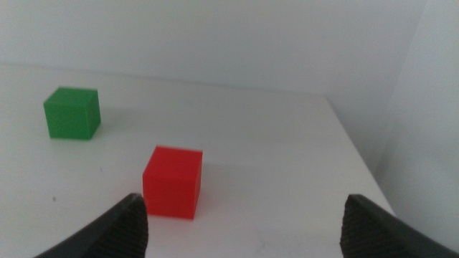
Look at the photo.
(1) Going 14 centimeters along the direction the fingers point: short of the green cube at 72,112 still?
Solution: Yes.
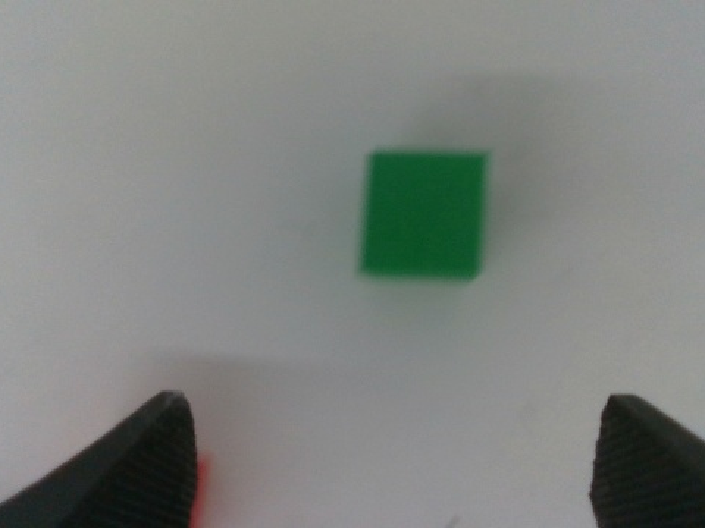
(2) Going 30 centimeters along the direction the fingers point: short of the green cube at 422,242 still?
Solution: No.
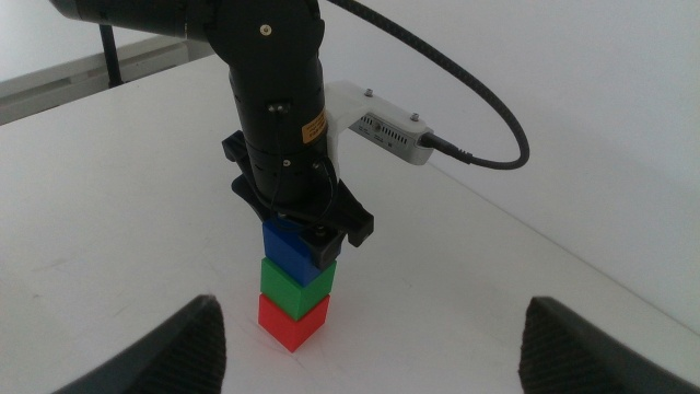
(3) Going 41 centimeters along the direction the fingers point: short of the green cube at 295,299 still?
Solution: No.
